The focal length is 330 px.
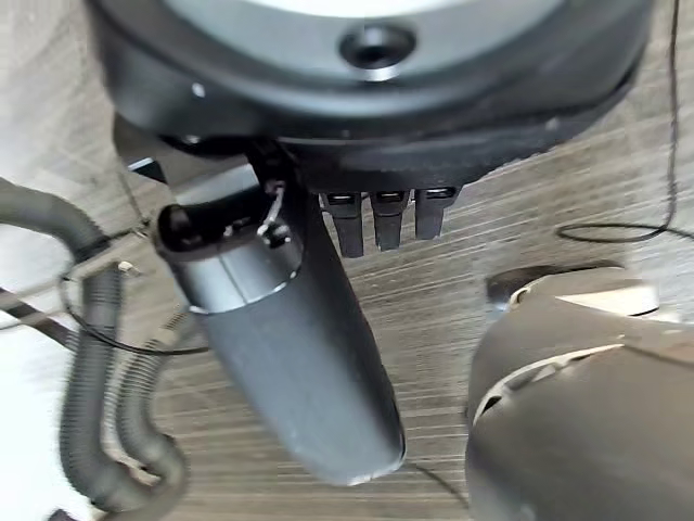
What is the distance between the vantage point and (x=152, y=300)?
0.91m

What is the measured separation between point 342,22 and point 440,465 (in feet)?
2.58

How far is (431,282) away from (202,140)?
0.61 meters

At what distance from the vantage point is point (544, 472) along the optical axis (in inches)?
6.00

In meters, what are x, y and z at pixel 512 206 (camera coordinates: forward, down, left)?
(0.576, -0.115, -0.293)

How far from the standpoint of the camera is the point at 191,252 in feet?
0.21

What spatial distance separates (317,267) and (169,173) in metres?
0.03

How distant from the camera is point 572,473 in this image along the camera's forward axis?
144 millimetres

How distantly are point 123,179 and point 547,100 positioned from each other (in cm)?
111.6

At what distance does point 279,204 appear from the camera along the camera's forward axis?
0.209 feet

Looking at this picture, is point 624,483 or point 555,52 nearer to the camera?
point 555,52

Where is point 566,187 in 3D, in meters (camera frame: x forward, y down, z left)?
(0.547, -0.142, -0.370)

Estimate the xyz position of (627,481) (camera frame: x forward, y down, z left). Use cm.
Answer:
(12.9, 8.4, -11.3)

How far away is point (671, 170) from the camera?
1.634ft

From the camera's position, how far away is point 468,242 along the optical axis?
605mm

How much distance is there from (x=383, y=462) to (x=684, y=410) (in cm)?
14.5

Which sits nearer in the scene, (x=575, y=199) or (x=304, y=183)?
(x=304, y=183)

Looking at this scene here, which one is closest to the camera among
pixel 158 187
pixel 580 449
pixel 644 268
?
pixel 580 449

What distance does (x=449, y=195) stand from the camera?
10.5 centimetres

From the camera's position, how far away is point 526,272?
1.881 ft

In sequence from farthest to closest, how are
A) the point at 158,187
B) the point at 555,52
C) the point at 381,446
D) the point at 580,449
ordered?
the point at 158,187 > the point at 580,449 > the point at 381,446 > the point at 555,52

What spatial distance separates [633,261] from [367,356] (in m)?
0.63

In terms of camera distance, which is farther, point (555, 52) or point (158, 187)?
point (158, 187)
